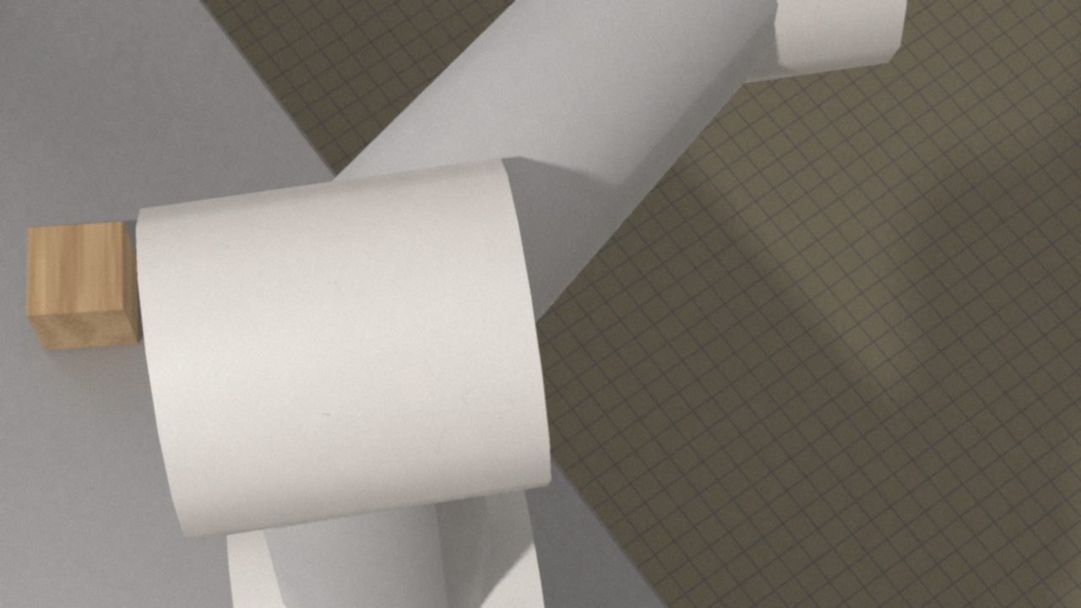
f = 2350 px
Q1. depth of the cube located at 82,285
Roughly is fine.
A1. Around 1.1 metres

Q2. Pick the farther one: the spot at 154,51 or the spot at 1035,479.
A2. The spot at 1035,479

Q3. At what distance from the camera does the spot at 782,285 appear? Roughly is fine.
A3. Around 2.0 metres

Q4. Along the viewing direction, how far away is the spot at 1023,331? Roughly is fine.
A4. Around 1.9 metres

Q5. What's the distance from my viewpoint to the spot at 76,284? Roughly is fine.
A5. Around 1.1 metres

